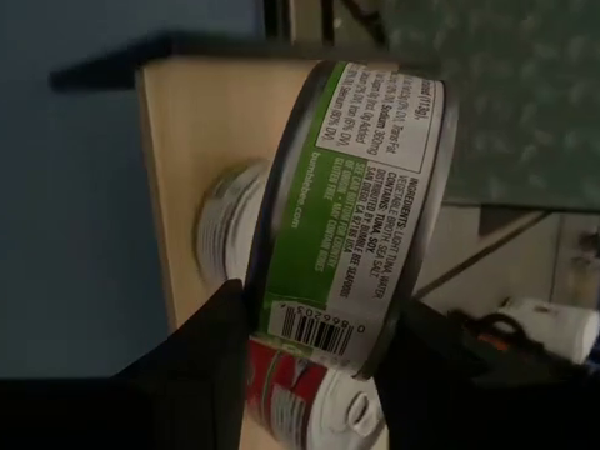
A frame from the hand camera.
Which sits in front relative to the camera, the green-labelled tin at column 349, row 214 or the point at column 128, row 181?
That would be the green-labelled tin at column 349, row 214.
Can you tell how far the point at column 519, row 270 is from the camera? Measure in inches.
143.4 inches.
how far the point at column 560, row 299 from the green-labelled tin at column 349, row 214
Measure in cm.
540.2 centimetres or so.
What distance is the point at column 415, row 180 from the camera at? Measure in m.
0.082 metres, roughly.
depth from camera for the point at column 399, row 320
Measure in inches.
Approximately 3.3 inches.
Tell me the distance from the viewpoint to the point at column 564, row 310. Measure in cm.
Depth: 326.8 centimetres.
